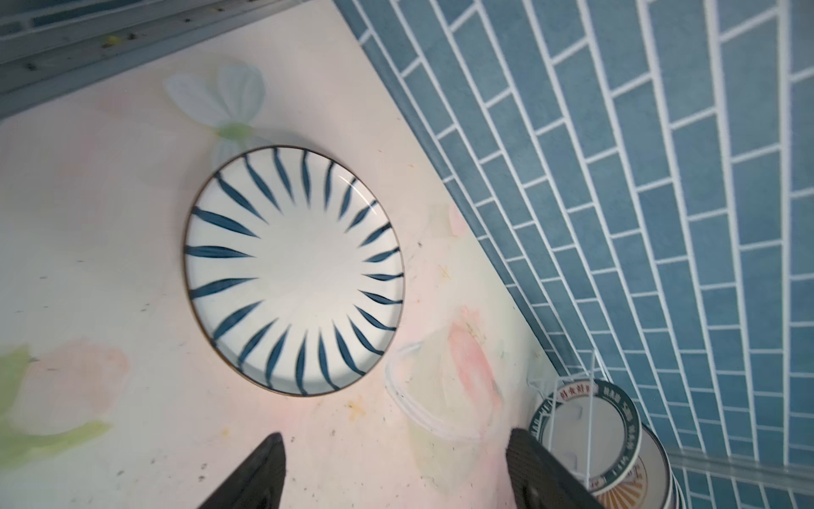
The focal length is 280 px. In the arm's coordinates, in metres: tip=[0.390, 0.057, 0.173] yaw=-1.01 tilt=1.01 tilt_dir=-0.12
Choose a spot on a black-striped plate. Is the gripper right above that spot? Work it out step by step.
Black-striped plate: pixel (293, 270)
Going straight down, the gripper lands at: (230, 399)
Error right in the picture ~ 0.038 m
Error up in the picture ~ 0.098 m
Picture right, in the arm's axes = (cos(yaw), sin(yaw)) = (cos(-1.01), sin(-1.01)) = (0.532, -0.847)
Picture up, in the arm's axes = (-sin(yaw), cos(yaw)) = (0.847, 0.532)
Move = error right * picture right + error up * picture up = 0.038 * (0.532, -0.847) + 0.098 * (0.847, 0.532) = (0.103, 0.020) m
Goal = tip + move = (0.390, 0.057) + (0.103, 0.020) = (0.493, 0.077) m
Length of the move = sqrt(0.103**2 + 0.020**2) = 0.105 m
Lined up (within 0.02 m)? 0.105 >= 0.02, so no
